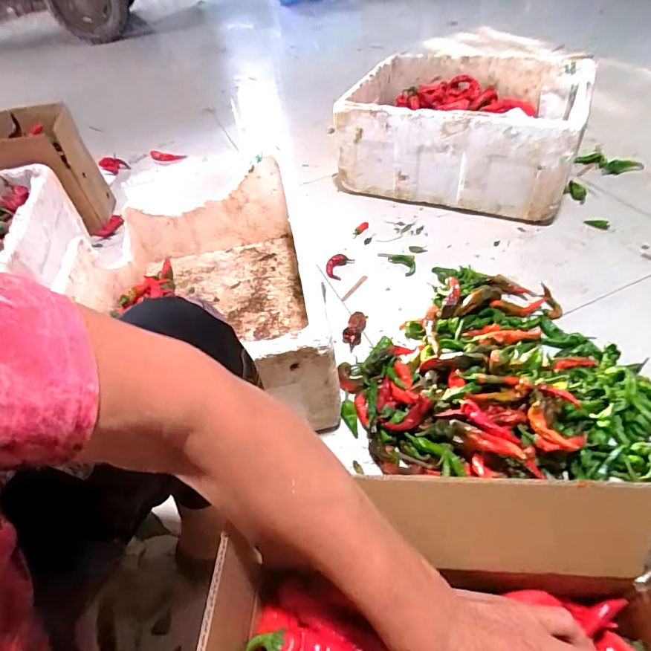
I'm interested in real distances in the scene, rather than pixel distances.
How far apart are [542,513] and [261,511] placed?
204 millimetres

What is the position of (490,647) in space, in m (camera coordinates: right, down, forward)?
(0.107, 0.209, 0.275)

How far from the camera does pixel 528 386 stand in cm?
67.0

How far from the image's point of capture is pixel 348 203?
48.53 inches

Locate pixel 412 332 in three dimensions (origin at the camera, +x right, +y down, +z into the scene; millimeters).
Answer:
(179, 15, 876)

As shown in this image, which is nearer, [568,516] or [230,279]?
[568,516]

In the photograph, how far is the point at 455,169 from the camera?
1109mm

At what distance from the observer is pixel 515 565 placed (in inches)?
12.66

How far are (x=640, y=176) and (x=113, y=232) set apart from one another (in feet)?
5.106

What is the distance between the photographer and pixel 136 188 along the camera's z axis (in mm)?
1586

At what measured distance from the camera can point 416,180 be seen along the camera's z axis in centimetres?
116.2

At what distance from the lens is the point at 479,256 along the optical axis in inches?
40.86

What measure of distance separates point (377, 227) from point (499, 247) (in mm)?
314

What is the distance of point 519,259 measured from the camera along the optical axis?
3.392 ft

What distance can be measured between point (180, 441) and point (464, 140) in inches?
42.31

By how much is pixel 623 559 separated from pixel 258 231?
0.962 metres

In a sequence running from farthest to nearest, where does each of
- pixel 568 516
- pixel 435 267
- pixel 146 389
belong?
pixel 435 267 → pixel 568 516 → pixel 146 389

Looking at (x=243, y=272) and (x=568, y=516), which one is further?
(x=243, y=272)

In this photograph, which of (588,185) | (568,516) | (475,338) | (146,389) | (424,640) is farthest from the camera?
(588,185)

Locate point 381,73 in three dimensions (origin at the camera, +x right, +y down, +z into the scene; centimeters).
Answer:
(17.5, -78.4, 131.9)

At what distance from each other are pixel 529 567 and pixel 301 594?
17.8 cm

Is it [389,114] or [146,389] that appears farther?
[389,114]

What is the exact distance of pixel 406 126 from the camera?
3.554ft
